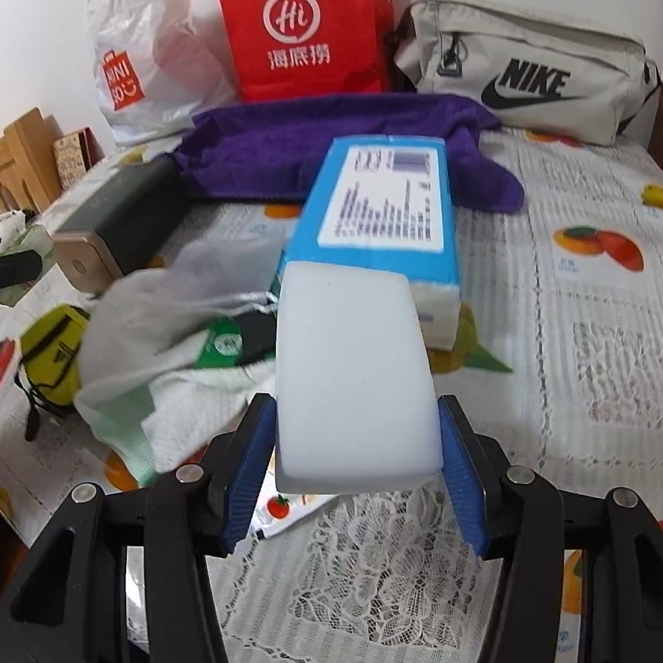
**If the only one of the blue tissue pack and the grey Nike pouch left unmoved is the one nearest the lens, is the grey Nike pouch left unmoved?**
No.

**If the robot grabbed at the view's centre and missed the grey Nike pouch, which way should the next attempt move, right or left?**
Right.

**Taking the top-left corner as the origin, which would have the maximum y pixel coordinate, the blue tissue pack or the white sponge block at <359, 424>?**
The white sponge block.

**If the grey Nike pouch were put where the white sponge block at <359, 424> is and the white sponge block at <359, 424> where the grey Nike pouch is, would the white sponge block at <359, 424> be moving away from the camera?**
Yes.

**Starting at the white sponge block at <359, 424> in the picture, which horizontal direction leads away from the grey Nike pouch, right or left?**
Left.

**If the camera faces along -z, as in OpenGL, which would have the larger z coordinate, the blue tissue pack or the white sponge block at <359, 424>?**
The white sponge block.

